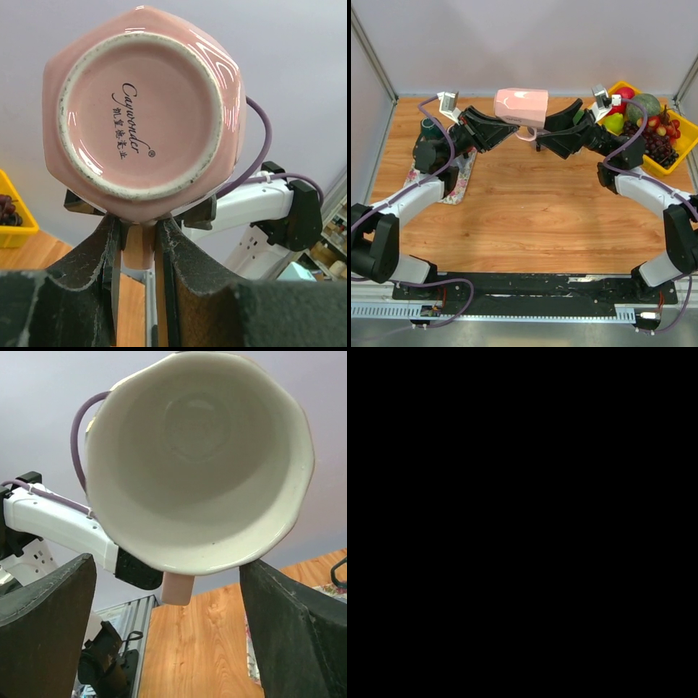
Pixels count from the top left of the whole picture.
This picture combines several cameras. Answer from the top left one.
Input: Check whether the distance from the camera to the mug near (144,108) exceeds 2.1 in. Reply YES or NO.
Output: YES
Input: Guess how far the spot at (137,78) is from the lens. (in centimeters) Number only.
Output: 8.6
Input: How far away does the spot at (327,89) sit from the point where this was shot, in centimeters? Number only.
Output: 79.2
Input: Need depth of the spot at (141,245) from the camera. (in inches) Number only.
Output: 5.0
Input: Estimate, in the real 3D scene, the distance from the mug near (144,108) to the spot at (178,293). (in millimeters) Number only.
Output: 50
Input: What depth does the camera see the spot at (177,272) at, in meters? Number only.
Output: 0.074
